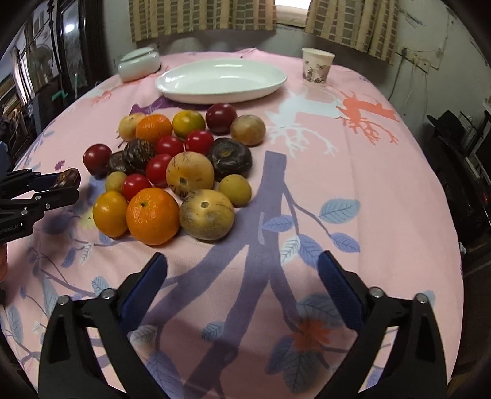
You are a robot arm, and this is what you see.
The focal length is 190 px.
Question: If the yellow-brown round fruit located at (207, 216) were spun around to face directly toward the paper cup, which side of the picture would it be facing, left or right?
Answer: Right.

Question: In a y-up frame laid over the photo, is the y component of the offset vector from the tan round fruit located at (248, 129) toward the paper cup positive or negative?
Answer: Positive.

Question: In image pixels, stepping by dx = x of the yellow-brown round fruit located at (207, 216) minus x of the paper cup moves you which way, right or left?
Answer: Left.

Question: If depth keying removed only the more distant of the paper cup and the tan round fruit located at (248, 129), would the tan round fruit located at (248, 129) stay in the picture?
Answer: Yes.

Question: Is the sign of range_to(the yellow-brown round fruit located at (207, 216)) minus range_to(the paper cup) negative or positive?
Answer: Negative.

